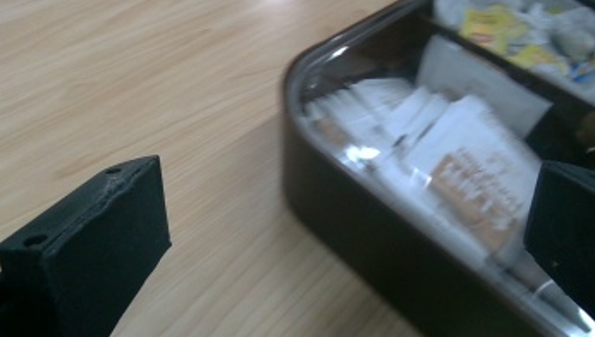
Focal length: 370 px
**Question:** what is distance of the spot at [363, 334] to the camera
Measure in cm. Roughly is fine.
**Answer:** 16 centimetres

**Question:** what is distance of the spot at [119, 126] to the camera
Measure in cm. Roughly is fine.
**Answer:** 22 centimetres

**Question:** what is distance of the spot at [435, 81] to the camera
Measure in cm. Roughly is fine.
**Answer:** 21 centimetres

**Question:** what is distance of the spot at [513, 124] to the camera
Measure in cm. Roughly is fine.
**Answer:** 19 centimetres

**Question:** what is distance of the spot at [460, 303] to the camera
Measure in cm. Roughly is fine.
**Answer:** 12 centimetres

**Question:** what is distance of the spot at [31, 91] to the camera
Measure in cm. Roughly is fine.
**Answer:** 24 centimetres

